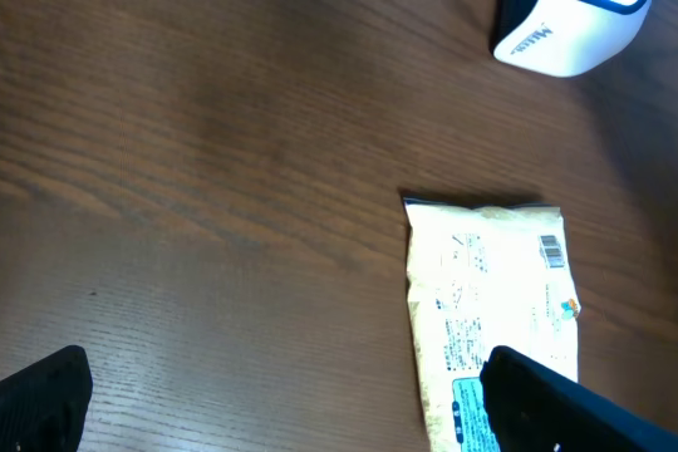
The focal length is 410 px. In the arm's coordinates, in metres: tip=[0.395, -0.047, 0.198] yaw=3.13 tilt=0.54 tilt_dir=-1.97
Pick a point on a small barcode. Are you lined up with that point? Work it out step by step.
Small barcode: at (551, 246)
Spot straight below the gripper: (218, 283)
Error right in the image: about 0.239 m
Error up in the image: about 0.029 m
Image right, in the arm's axes = (cos(yaw), sin(yaw)) = (cos(3.13), sin(3.13)) = (-1.000, 0.012)
Image up, in the arm's axes = (-sin(yaw), cos(yaw)) = (-0.012, -1.000)
Move = error right * image right + error up * image up = 0.239 * (-1.000, 0.012) + 0.029 * (-0.012, -1.000) = (-0.239, -0.026) m
Goal = tip + move = (0.395, -0.047) + (-0.239, -0.026) = (0.156, -0.073) m
Length of the move = sqrt((-0.239)^2 + (-0.026)^2) = 0.240 m
Lined up (within 0.02 m)? 0.240 >= 0.02, so no
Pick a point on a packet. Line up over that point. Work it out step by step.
Packet: at (494, 296)
Spot straight below the gripper: (218, 283)
Error right in the image: about 0.199 m
Error up in the image: about -0.009 m
Image right, in the arm's axes = (cos(yaw), sin(yaw)) = (cos(3.13), sin(3.13)) = (-1.000, 0.012)
Image up, in the arm's axes = (-sin(yaw), cos(yaw)) = (-0.012, -1.000)
Move = error right * image right + error up * image up = 0.199 * (-1.000, 0.012) + (-0.009) * (-0.012, -1.000) = (-0.199, 0.011) m
Goal = tip + move = (0.395, -0.047) + (-0.199, 0.011) = (0.196, -0.036) m
Length of the move = sqrt((-0.199)^2 + 0.011^2) = 0.199 m
Lined up before the move (within 0.02 m)? 0.199 >= 0.02, so no
